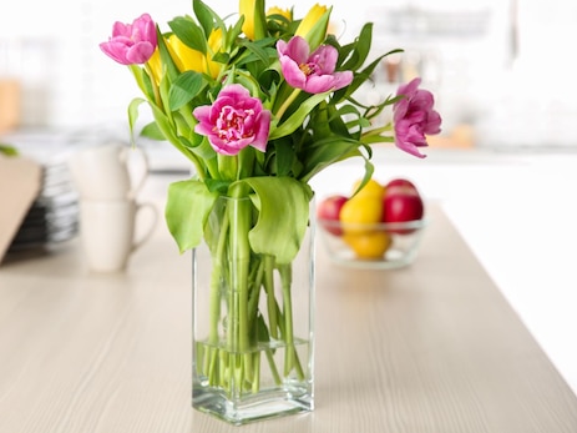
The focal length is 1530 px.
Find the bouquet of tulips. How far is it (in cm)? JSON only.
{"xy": [257, 140], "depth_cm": 145.6}
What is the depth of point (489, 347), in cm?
176.2
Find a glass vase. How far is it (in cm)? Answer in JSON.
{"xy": [252, 322], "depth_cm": 153.4}
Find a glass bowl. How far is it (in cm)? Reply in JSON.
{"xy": [371, 242], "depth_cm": 215.3}
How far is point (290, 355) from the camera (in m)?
1.547
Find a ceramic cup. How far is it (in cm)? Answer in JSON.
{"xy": [109, 171], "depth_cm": 205.3}
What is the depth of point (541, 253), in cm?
386.9
